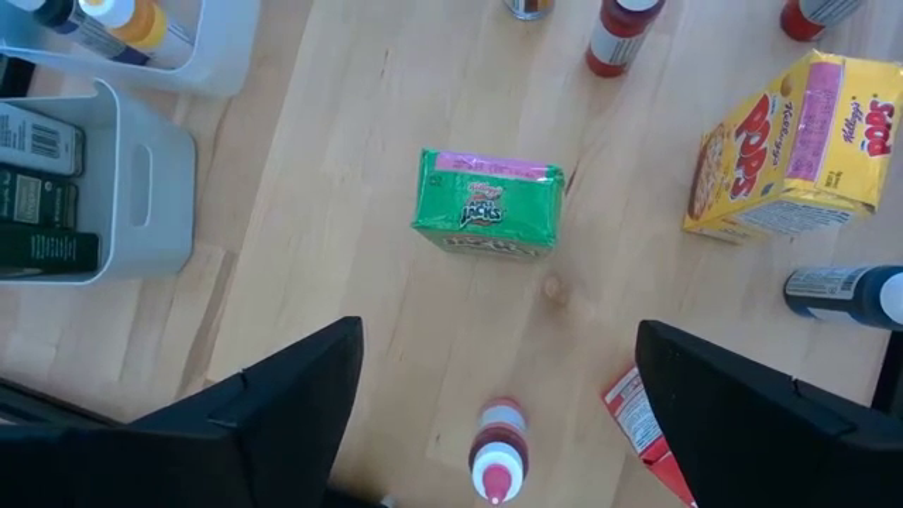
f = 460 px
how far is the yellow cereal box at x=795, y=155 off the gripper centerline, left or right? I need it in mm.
Right 143 millimetres
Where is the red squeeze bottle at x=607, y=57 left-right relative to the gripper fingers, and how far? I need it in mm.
Right 92 millimetres
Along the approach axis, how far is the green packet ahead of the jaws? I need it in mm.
119 millimetres
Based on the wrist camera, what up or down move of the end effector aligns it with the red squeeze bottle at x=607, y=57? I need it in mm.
Up 79 millimetres
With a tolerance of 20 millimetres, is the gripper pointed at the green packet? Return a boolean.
True
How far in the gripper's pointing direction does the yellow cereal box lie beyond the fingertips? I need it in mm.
112 millimetres
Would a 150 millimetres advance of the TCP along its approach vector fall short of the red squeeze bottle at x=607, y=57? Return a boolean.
True
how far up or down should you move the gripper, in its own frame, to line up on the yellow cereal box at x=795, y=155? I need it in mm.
Up 29 millimetres
